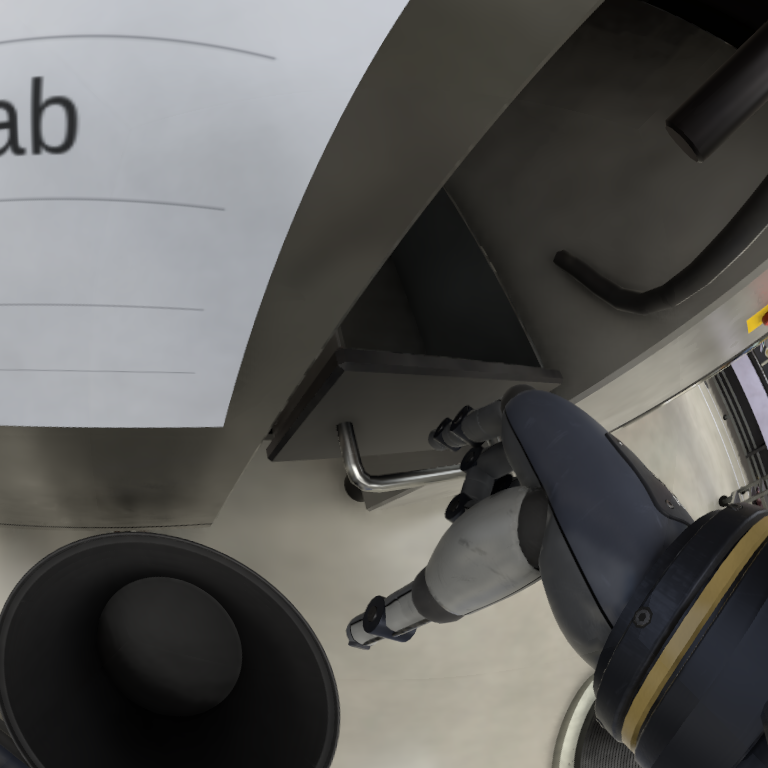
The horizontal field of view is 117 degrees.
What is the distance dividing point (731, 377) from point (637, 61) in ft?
18.14

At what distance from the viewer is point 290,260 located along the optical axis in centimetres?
8.3

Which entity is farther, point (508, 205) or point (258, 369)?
point (508, 205)

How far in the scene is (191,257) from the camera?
7.2 centimetres

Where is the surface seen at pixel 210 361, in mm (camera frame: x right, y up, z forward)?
(-54, 7, 109)

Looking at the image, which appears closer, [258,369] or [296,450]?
[258,369]

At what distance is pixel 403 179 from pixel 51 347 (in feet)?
0.34

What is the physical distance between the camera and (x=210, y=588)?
0.35 m

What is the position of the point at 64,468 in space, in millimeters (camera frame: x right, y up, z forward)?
(-175, -46, 150)

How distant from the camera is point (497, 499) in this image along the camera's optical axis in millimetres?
96

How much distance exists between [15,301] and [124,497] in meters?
0.21

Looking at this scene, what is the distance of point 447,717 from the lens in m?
0.44

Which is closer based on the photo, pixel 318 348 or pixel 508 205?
pixel 318 348

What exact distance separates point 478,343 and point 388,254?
9.14 inches

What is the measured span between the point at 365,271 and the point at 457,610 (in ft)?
0.34

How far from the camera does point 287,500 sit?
20.74 inches

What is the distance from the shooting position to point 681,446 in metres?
1.68

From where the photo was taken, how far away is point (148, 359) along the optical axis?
9.8 centimetres

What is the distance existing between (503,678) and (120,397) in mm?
753

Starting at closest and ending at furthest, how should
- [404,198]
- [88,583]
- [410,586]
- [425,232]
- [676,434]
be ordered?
[404,198]
[410,586]
[88,583]
[425,232]
[676,434]

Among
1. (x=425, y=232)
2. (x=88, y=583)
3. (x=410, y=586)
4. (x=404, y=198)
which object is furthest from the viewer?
(x=425, y=232)

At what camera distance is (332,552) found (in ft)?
1.70

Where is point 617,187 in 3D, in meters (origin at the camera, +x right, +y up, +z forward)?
(0.176, 0.148, 0.219)
